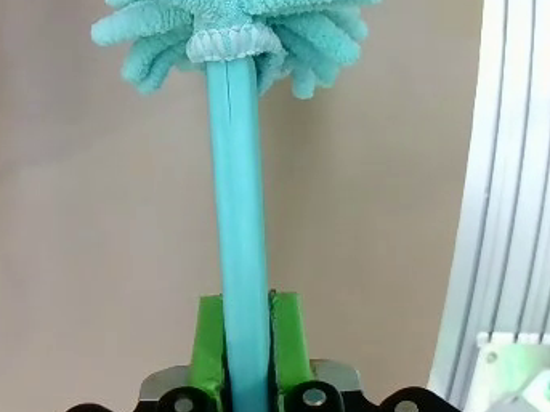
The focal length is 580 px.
Q1. how far apart point x=372, y=305 and point x=111, y=298
Answer in centimetres.
A1. 17.8 cm

Q2. Give me the depth of point x=446, y=279. Answer in centimetres.
A2. 39.0 cm

Q3. How much distance lies between point x=234, y=217 and point x=483, y=380, point to point (centimetres)?
A3. 51.0 cm

Q4. Point x=483, y=380 is how far from the camera (centimetres)?
A4. 54.3 cm

